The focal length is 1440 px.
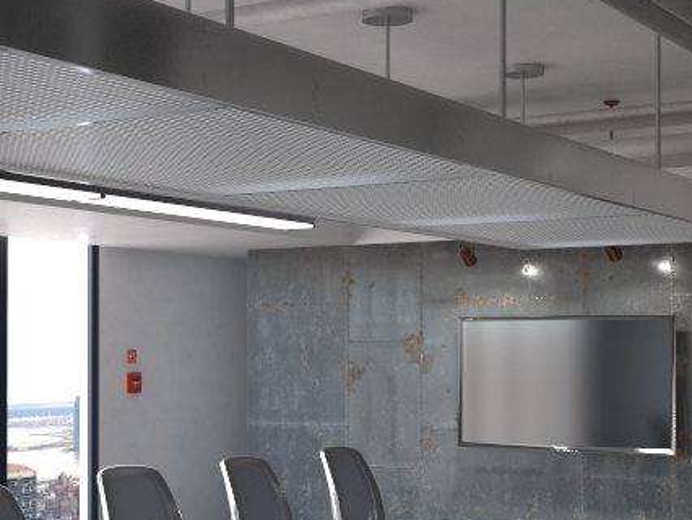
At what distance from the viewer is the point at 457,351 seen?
426 inches

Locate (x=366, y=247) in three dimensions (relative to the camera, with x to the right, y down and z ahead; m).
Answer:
(0.15, -0.09, 11.26)

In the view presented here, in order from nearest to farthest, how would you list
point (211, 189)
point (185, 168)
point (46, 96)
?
1. point (46, 96)
2. point (185, 168)
3. point (211, 189)

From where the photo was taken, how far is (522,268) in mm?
10595

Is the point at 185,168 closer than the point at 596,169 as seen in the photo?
Yes

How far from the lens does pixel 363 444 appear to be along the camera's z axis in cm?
1117

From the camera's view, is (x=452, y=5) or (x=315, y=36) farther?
(x=315, y=36)

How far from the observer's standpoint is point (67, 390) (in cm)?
1117

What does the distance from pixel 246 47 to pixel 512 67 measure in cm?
500

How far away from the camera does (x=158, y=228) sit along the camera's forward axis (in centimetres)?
980

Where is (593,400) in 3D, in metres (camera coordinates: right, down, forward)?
(1.72, 0.98, 10.13)

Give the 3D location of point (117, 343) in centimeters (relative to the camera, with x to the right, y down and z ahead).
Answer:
(-187, 68, 1168)

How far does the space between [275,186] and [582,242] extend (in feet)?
10.7

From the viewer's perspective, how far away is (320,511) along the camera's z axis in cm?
1133

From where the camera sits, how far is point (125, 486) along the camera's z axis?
6.46 m

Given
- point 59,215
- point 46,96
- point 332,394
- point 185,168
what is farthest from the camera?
point 332,394

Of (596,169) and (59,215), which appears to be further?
(59,215)

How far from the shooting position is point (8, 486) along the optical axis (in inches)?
416

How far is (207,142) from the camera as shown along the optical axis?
4.31 metres

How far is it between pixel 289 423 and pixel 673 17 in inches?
276

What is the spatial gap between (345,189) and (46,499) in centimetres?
620

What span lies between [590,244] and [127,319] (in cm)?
480

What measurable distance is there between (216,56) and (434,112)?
1161 millimetres
